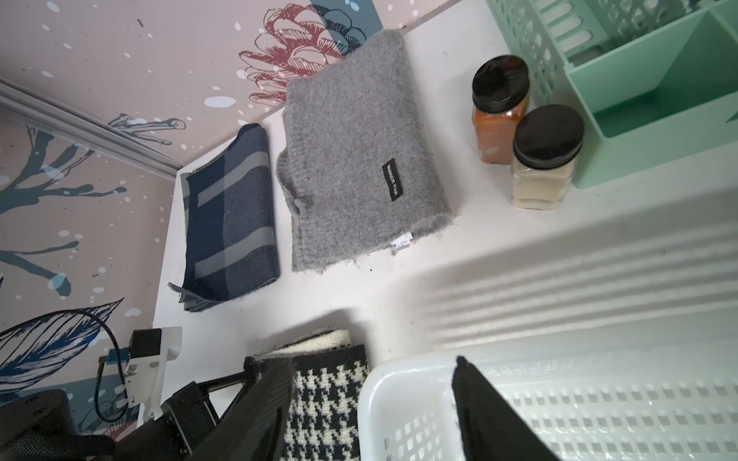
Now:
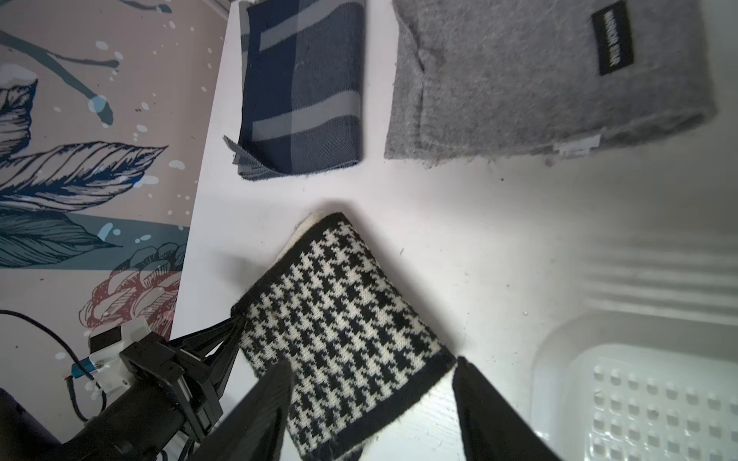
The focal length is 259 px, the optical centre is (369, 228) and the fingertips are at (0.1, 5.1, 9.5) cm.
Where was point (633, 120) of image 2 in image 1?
[411, 225]
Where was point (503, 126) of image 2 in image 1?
[352, 239]
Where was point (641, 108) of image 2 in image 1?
[412, 218]
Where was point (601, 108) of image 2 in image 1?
[397, 220]
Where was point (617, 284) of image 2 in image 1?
[448, 329]
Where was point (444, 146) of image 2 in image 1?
[320, 260]
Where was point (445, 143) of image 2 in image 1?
[320, 258]
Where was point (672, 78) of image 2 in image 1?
[420, 200]
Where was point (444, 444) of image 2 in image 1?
out of view
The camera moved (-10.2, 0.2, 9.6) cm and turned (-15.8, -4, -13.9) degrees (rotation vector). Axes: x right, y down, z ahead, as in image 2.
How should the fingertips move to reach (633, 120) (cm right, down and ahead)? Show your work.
Same point in image 1: (411, 225)
Lens distortion: small
With the camera's turn undone = (411, 225) rotated by (15.8, 4, 13.9) degrees = (440, 165)
Shift in x = 440 − 633 = -193 px
Pixels from centre = 440 − 369 = 71 px
Depth = (focal length × move right − pixels from centre × move ahead) ÷ shift = (259 × (-10.2) − 71 × 9.6) ÷ (-193) = (-2641.8 − 681.6) ÷ (-193) = -3323.4 ÷ (-193) = 17.2 cm
Right of the camera ≈ 17.7 cm
Down from the camera ≈ -6.7 cm
Offset = (right, down, depth) − fingertips = (17.7, -6.7, 17.2) − (0.1, 5.1, 9.5) = (17.6, -11.8, 7.7) cm
If I closed now, would that point be between the fingertips? no
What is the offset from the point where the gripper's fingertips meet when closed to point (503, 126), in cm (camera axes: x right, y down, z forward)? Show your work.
Same point in image 1: (352, 239)
Lens distortion: small
With the camera's turn undone = (352, 239) rotated by (15.8, 4, 13.9) degrees = (376, 165)
Shift in x = 376 − 503 = -127 px
Pixels from centre = 376 − 369 = 7 px
Depth = (focal length × move right − pixels from centre × move ahead) ÷ shift = (259 × (-10.2) − 7 × 9.6) ÷ (-127) = (-2641.8 − 67.2) ÷ (-127) = -2709 ÷ (-127) = 21.3 cm
Right of the camera ≈ 11.1 cm
Down from the camera ≈ -7.8 cm
Offset = (right, down, depth) − fingertips = (11.1, -7.8, 21.3) − (0.1, 5.1, 9.5) = (11.0, -12.9, 11.8) cm
If I closed now, would that point be between the fingertips? no
